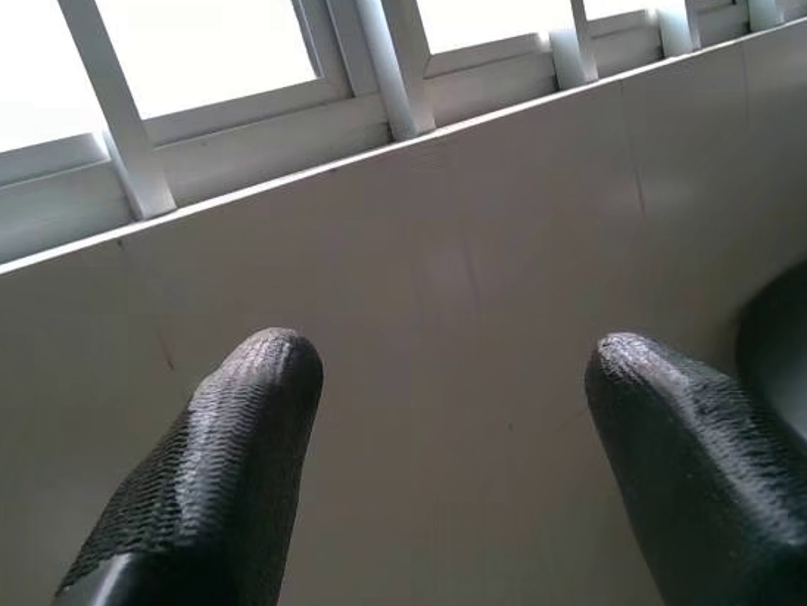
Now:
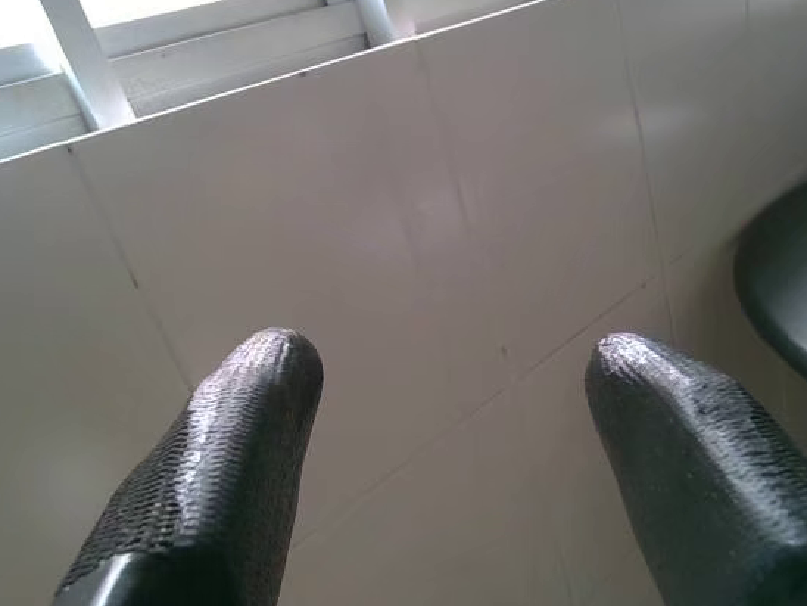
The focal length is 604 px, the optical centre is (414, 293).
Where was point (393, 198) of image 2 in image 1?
[411, 282]
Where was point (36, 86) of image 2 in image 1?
[86, 173]
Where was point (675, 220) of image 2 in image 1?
[679, 299]
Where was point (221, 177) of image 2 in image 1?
[253, 265]
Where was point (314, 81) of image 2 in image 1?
[342, 175]
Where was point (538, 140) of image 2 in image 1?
[548, 226]
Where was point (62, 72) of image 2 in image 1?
[111, 160]
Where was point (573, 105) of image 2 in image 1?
[582, 193]
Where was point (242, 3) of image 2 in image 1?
[276, 95]
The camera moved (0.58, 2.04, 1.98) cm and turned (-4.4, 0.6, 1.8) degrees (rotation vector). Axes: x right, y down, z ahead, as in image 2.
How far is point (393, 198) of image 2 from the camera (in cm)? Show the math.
In image 1: (411, 282)
Lens distortion: small
Without the rotation = (411, 282) rotated by (4.4, -0.6, -1.8) degrees = (404, 236)
Parallax in y = 236 − 198 = 38 px
Pixels from centre = 236 − 293 = -57 px
Depth = (focal length × move down − pixels from centre × move ahead) ÷ parallax = (604 × 2.04 − (-57) × 1.98) ÷ 38 = (1232.16 − (-112.86)) ÷ 38 = 1345.02 ÷ 38 = 35.4 cm
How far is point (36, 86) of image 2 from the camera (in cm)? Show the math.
In image 1: (86, 173)
Lens distortion: small
Without the rotation = (86, 173) rotated by (4.4, -0.6, -1.8) degrees = (67, 134)
Parallax in y = 134 − 86 = 48 px
Pixels from centre = 134 − 293 = -159 px
Depth = (focal length × move down − pixels from centre × move ahead) ÷ parallax = (604 × 2.04 − (-159) × 1.98) ÷ 48 = (1232.16 − (-314.82)) ÷ 48 = 1546.98 ÷ 48 = 32.2 cm
